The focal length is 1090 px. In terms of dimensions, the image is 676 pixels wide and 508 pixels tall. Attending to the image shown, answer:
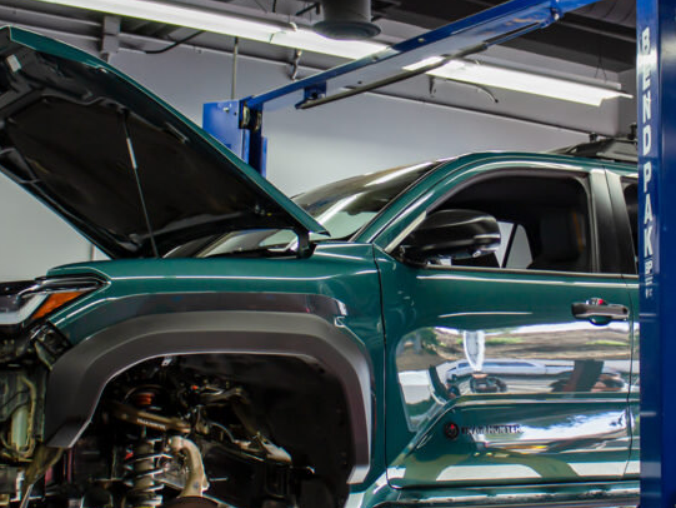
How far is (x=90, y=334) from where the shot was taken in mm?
3263

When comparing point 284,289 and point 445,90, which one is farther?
point 445,90

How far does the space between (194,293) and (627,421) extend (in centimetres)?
189

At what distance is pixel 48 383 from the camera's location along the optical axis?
3203mm

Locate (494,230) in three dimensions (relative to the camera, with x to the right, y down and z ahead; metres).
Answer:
(0.52, -0.08, 3.59)

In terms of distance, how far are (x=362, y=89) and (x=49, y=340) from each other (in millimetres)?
3150

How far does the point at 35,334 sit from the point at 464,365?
1.52m

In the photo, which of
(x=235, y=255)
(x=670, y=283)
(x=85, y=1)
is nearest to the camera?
(x=670, y=283)

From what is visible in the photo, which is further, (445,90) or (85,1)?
(445,90)

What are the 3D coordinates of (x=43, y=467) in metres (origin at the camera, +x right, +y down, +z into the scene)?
(-0.85, 0.61, 3.28)

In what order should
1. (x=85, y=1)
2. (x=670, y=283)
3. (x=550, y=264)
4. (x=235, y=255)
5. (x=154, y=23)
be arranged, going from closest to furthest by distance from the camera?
(x=670, y=283), (x=235, y=255), (x=550, y=264), (x=85, y=1), (x=154, y=23)

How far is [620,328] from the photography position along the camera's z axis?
4.32m

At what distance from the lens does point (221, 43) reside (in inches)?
394

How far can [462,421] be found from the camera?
3915 mm

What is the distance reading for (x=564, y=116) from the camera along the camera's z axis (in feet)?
39.3

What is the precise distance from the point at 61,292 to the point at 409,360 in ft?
3.96

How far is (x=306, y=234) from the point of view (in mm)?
3775

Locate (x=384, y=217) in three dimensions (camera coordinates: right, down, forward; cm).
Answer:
(17, -14, 403)

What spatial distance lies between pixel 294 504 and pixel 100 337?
1004 mm

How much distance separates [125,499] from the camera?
3620 mm

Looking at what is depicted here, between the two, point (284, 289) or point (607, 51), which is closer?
point (284, 289)

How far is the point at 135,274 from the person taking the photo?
342cm

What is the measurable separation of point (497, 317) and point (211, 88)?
642 cm
